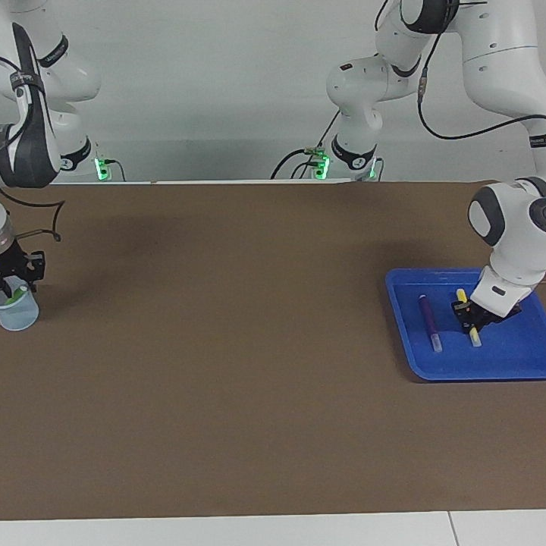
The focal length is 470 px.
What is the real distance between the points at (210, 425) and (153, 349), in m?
0.195
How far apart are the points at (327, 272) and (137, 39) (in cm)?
104.6
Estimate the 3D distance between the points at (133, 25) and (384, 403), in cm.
136.0
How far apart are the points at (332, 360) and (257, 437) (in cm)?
22.5
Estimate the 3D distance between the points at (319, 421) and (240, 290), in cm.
32.8
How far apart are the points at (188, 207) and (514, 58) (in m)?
0.734
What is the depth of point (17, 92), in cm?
72.2
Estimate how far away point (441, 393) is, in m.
0.914
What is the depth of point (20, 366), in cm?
93.6
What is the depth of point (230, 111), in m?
1.799
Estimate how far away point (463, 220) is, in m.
1.185
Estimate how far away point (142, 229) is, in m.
1.150
